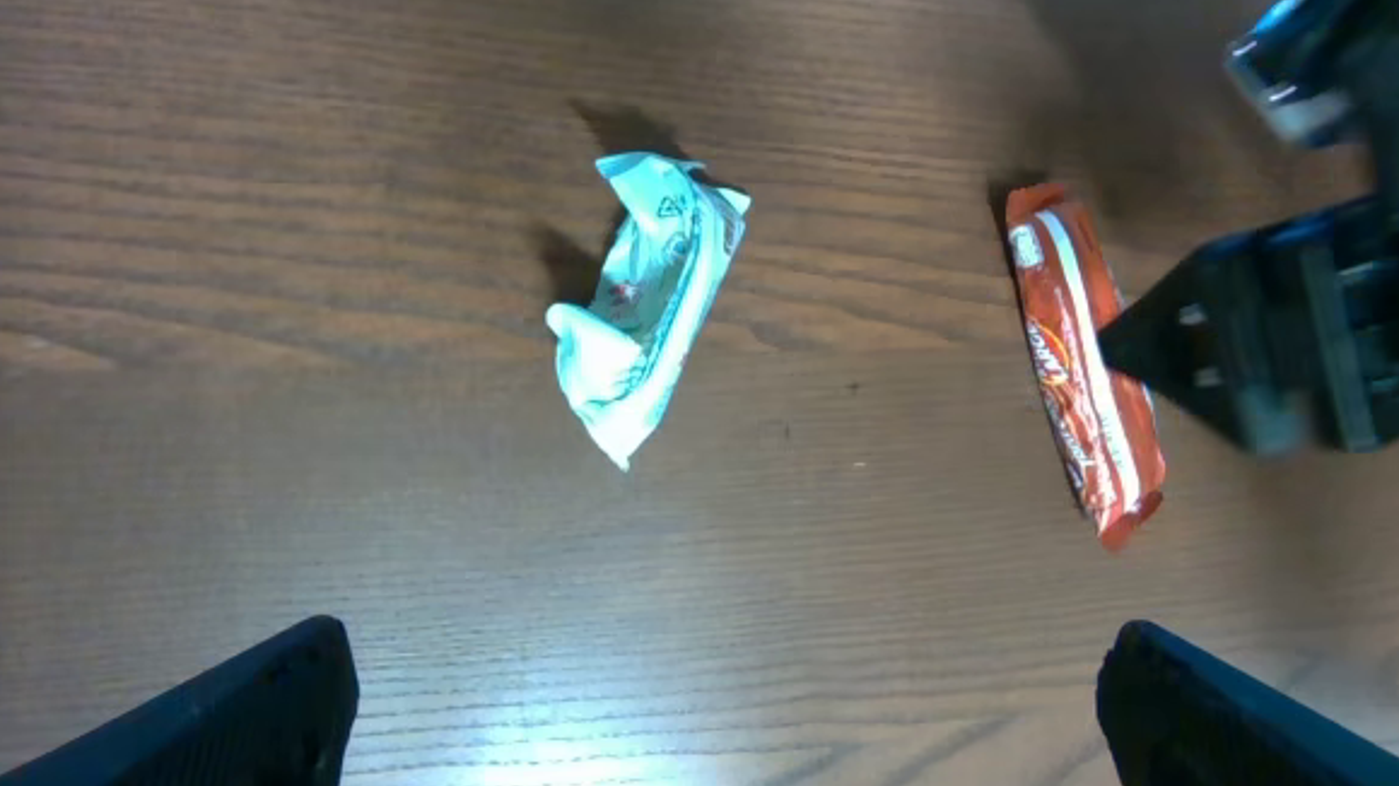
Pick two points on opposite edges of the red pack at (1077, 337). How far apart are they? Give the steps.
Real span ~ 17.6 cm
Opposite edges: (1033, 186), (1133, 526)
Span in pixels = sqrt((1133 - 1033)**2 + (526 - 186)**2) = 354 px
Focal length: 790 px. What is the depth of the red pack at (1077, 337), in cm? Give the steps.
Depth = focal length * real span / span in pixels = 790 * 17.6 / 354 = 39.3 cm
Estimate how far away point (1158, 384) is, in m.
0.275
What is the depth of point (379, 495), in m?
0.304
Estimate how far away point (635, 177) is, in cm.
28.9
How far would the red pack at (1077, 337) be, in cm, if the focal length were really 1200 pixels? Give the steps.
Depth = focal length * real span / span in pixels = 1200 * 17.6 / 354 = 59.7 cm
